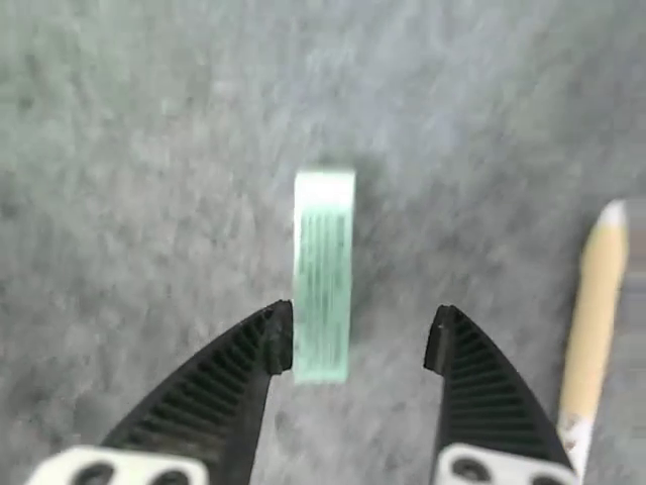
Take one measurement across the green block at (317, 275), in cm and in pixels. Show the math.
Actual size ≈ 1.7 cm
Edge pixels: (293, 275), (352, 276)
Size in the image = √((352 - 293)² + (276 - 275)²) = 59 px
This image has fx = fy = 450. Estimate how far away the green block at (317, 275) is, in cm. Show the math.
Depth = focal length × actual size / size in the image = 450 × 1.7 / 59 = 13.0 cm
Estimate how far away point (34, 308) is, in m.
0.139
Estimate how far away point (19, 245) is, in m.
0.134
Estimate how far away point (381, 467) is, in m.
0.157
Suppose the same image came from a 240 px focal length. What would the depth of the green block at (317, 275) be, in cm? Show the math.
Depth = focal length × actual size / size in the image = 240 × 1.7 / 59 = 6.9 cm
